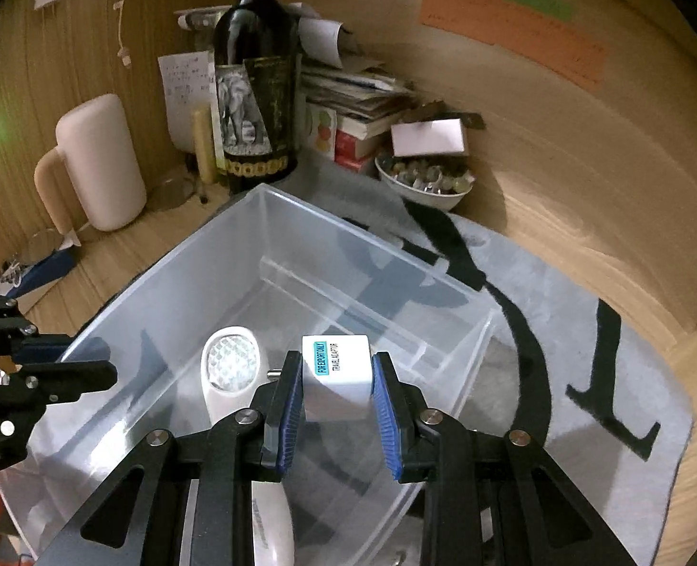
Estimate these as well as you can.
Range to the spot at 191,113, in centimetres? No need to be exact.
Depth: 27 centimetres.

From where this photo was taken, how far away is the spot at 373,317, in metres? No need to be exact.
About 0.21 metres from the camera.

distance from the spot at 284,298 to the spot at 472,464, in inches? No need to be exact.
approx 7 inches

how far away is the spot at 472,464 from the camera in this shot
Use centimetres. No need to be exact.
About 6 centimetres from the camera.

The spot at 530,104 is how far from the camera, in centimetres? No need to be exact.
I'd say 23 centimetres.

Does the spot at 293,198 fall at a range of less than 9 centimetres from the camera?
No

